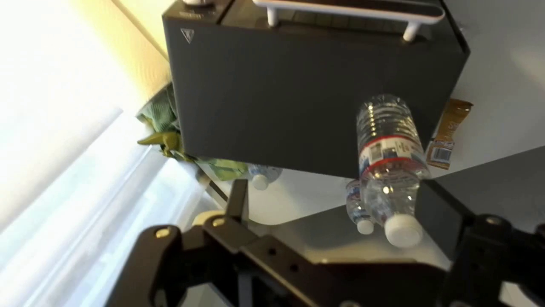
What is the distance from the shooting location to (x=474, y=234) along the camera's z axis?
102 mm

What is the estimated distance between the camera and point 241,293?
0.325 feet

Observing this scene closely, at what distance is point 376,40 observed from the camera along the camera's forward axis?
35.6 cm

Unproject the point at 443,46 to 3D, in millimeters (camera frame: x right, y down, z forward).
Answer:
(191, -123, 354)

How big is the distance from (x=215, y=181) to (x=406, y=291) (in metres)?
0.763

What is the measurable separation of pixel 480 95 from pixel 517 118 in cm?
9.0

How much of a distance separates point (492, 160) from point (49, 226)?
2.653 feet

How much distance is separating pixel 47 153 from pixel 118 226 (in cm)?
17.1

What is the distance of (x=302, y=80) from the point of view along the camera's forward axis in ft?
1.283

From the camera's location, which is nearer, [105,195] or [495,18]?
[495,18]

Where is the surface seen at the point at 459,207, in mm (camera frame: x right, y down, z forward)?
(76, 21, 128)

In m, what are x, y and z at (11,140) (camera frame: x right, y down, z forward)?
(-0.403, -0.023, 0.478)

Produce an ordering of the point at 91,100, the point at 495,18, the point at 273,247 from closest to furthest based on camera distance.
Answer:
the point at 273,247
the point at 495,18
the point at 91,100

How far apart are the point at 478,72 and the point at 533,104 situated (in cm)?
12.2

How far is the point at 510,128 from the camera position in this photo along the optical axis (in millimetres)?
587

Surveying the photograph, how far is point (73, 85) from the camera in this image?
23.59 inches

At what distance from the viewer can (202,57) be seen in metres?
0.394

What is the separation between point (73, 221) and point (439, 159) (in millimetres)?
676

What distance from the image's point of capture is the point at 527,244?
0.362 feet

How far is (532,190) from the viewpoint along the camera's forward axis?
0.679 metres

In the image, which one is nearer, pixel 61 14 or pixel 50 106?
pixel 61 14

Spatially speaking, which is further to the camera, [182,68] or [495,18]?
[495,18]

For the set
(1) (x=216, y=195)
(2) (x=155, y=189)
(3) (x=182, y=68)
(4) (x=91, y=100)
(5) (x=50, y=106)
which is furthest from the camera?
(1) (x=216, y=195)
